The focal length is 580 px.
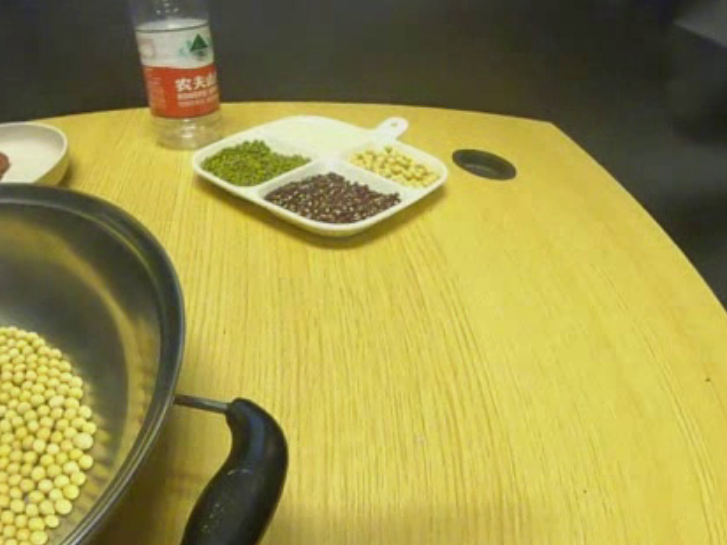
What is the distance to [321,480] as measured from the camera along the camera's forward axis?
215 mm

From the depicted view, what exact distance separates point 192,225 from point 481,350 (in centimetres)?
20.7

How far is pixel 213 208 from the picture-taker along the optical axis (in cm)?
39.1

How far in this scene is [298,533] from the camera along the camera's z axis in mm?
193

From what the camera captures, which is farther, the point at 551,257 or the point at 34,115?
the point at 34,115

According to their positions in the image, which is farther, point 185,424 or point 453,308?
point 453,308

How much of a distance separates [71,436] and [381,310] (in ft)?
0.59

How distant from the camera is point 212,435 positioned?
22.7 centimetres

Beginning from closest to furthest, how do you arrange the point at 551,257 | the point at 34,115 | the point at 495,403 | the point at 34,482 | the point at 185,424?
1. the point at 34,482
2. the point at 185,424
3. the point at 495,403
4. the point at 551,257
5. the point at 34,115

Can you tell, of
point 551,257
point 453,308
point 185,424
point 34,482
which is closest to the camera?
point 34,482

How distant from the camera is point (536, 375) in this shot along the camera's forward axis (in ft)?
0.94

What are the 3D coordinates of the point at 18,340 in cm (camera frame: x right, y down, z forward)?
(-16.0, 3.3, 22.6)

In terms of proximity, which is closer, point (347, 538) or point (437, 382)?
point (347, 538)

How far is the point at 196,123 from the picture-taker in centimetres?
46.0

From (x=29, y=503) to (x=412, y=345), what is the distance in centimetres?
20.2

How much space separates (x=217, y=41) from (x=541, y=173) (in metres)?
0.34

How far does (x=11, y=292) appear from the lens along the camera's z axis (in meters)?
0.23

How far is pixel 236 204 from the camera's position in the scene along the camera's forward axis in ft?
1.30

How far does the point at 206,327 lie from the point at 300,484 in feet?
0.37

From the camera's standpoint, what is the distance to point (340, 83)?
0.59m

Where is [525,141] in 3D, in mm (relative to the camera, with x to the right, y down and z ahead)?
(183, -155, 565)

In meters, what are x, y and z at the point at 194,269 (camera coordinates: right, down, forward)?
(-0.100, -0.002, 0.328)

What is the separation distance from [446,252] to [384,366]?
123 mm
